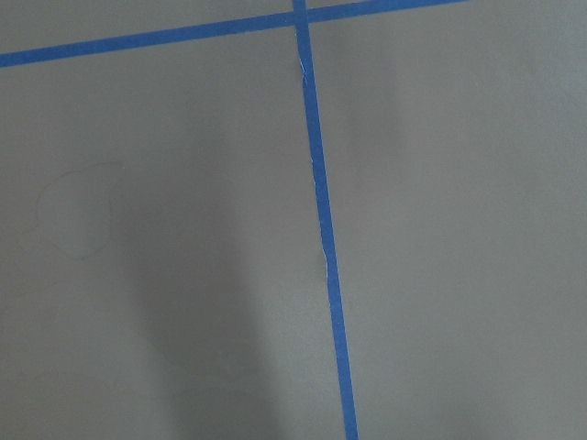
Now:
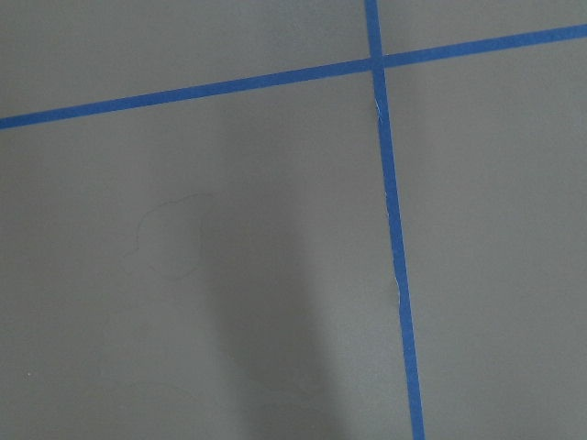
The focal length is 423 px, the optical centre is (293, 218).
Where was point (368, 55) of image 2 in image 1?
[290, 8]
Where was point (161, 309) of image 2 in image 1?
[68, 291]
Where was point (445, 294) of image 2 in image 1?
[374, 265]
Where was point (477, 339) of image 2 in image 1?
[406, 311]
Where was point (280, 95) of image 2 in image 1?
[195, 51]
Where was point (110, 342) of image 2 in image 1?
[11, 329]
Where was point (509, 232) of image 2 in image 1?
[438, 199]
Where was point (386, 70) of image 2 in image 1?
[310, 25]
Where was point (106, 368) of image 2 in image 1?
[8, 359]
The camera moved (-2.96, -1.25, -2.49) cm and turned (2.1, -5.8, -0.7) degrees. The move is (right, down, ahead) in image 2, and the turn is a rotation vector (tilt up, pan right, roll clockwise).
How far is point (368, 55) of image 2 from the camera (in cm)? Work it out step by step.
Same point in image 1: (290, 8)
Lens distortion: small
Without the rotation = (290, 8) rotated by (-2.1, 5.8, 0.7) degrees = (335, 26)
Disparity in x = 335 - 368 = -33 px
Pixels from centre = 335 - 293 = 42 px
Depth = (focal length * move right - pixels from centre * move ahead) / disparity = (423 * (-2.96) - 42 * (-2.49)) / (-33) = (-1252.08 - (-104.58)) / (-33) = -1147.5 / (-33) = 34.8 cm
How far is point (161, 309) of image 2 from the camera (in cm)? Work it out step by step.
Same point in image 1: (68, 291)
Lens distortion: small
Without the rotation = (68, 291) rotated by (-2.1, 5.8, 0.7) degrees = (118, 301)
Disparity in x = 118 - 161 = -43 px
Pixels from centre = 118 - 293 = -175 px
Depth = (focal length * move right - pixels from centre * move ahead) / disparity = (423 * (-2.96) - (-175) * (-2.49)) / (-43) = (-1252.08 - 435.75) / (-43) = -1687.83 / (-43) = 39.3 cm
